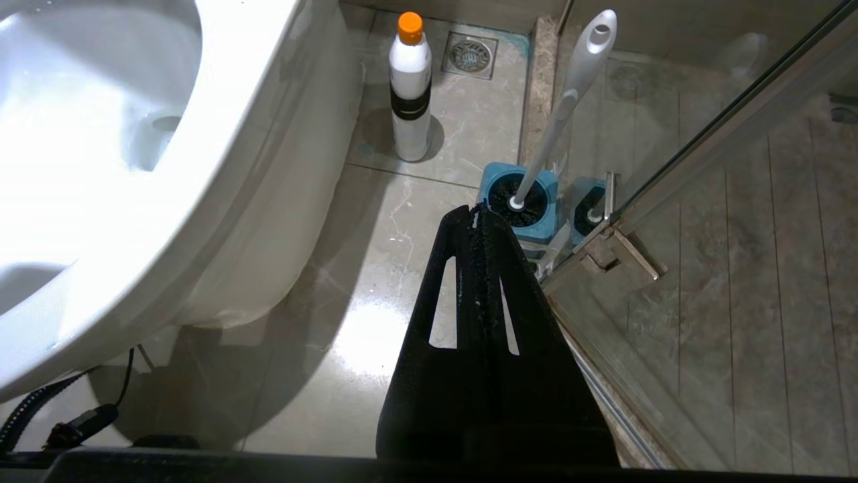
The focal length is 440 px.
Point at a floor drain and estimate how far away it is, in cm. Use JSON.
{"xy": [469, 56], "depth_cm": 85.7}
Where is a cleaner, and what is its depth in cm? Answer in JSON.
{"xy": [409, 49], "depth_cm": 56.0}
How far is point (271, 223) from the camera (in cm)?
57.0
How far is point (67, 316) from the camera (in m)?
0.280
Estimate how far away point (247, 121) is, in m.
0.345
